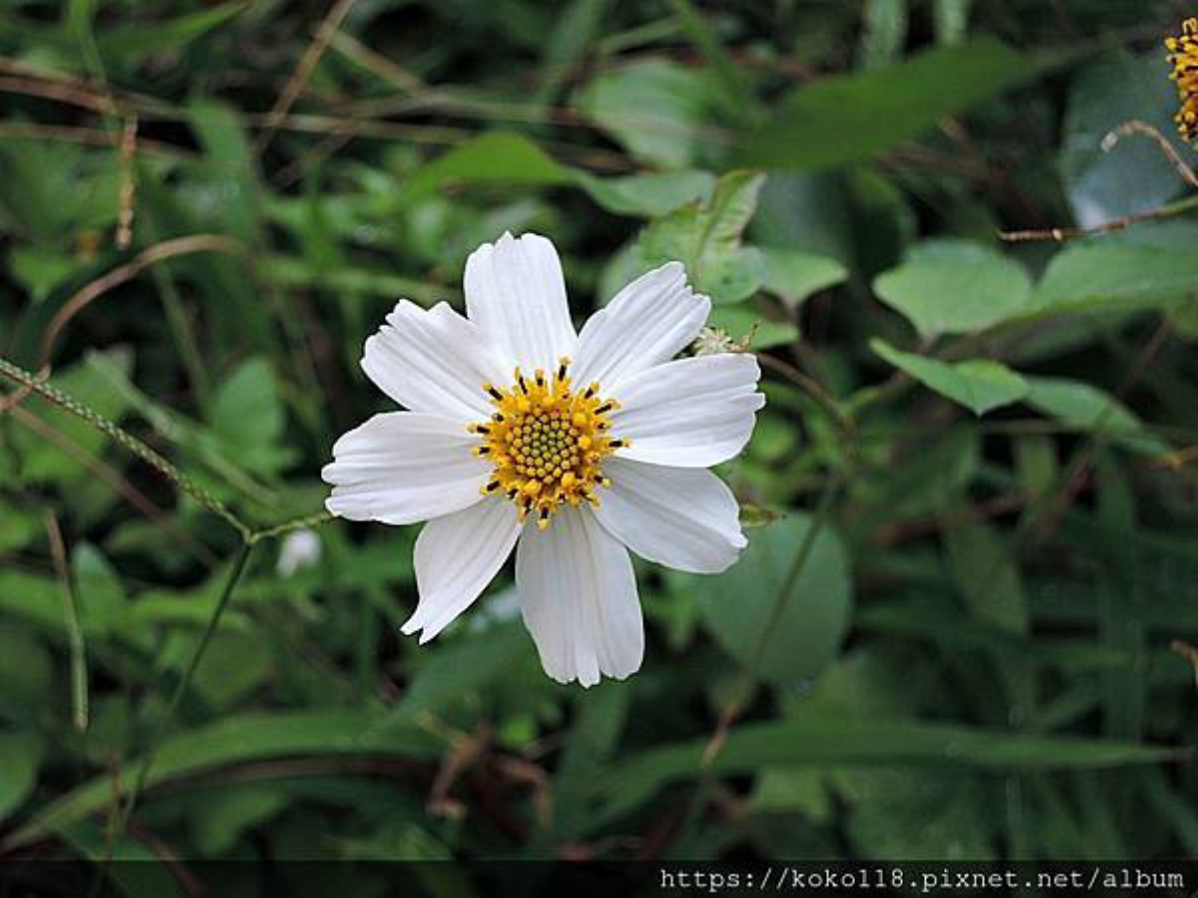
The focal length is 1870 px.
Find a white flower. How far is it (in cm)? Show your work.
Location: (552, 449)
Endpoints: (380, 330), (723, 569)
Size in pixels = sqrt((723 - 380)^2 + (569 - 330)^2) = 418 px
True size ≈ 2.9 cm
Distance = focal length * true size / size in pixels = 1870 * 2.9 / 418 = 13.0 cm
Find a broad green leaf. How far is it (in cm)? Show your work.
Location: (865, 751)
Endpoints: (605, 775), (1177, 751)
Size in pixels = sqrt((1177 - 605)^2 + (775 - 751)^2) = 573 px
True size ≈ 5.2 cm
Distance = focal length * true size / size in pixels = 1870 * 5.2 / 573 = 17.0 cm
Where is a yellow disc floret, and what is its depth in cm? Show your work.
Location: (546, 442)
Endpoints: (542, 527), (562, 360)
Size in pixels = sqrt((562 - 542)^2 + (527 - 360)^2) = 168 px
True size ≈ 1.2 cm
Distance = focal length * true size / size in pixels = 1870 * 1.2 / 168 = 13.4 cm
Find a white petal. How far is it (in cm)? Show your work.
Location: (580, 599)
Endpoints: (554, 515), (605, 675)
Size in pixels = sqrt((605 - 554)^2 + (675 - 515)^2) = 168 px
True size ≈ 1.2 cm
Distance = focal length * true size / size in pixels = 1870 * 1.2 / 168 = 13.4 cm
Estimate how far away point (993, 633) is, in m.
0.186
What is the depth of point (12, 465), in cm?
17.8
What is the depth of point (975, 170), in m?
0.209
